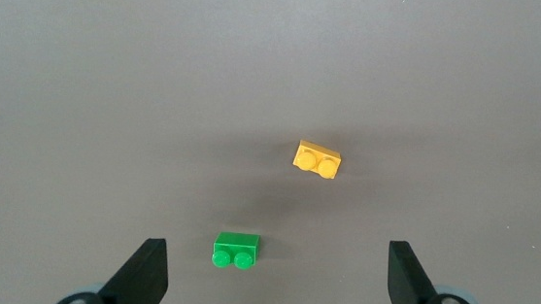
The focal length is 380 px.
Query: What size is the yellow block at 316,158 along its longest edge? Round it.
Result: 6cm
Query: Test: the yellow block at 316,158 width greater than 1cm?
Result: yes
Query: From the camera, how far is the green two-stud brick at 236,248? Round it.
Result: 55cm
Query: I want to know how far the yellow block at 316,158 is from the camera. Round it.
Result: 53cm
